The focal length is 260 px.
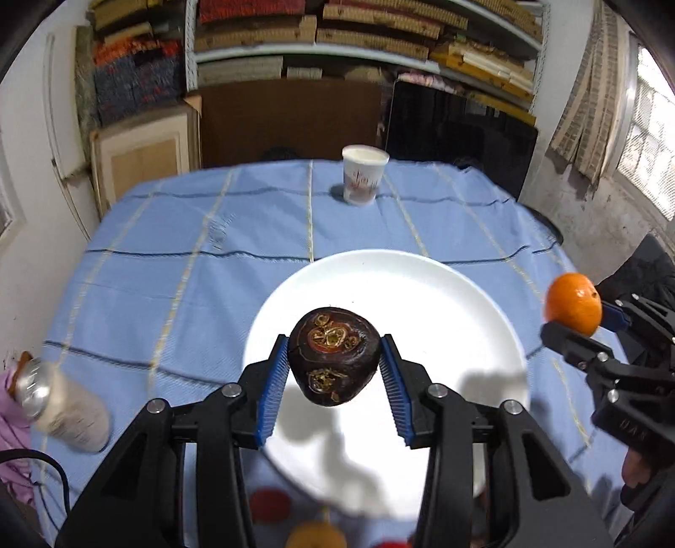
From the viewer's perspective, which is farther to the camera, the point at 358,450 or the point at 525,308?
the point at 525,308

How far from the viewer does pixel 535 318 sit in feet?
0.864

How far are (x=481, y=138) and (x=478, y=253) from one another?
3.733ft

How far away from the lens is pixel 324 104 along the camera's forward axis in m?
0.972

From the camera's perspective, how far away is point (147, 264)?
0.922 ft

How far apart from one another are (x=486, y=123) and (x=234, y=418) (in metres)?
1.505

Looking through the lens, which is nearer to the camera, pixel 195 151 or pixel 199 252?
pixel 199 252

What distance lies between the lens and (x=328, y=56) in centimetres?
87.3

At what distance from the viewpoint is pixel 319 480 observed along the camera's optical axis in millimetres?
134

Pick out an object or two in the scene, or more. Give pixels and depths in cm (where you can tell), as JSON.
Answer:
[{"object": "drink can", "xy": [58, 404]}, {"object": "tomato", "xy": [270, 503]}, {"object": "paper cup", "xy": [363, 174], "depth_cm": 36.3}, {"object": "dark purple passion fruit", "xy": [333, 355], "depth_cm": 10.3}, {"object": "white plate", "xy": [443, 312], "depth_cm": 26.0}]

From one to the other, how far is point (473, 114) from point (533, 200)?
763 mm

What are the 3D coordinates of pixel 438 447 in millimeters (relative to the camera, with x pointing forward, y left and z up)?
(51, -26, -42)

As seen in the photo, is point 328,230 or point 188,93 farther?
point 188,93

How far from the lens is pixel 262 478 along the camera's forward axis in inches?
5.89

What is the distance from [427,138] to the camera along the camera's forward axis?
1.058m

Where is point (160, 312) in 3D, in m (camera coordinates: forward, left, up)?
(0.237, 0.189, -0.037)

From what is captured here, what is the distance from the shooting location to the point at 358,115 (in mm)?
1025

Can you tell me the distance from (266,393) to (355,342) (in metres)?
0.045
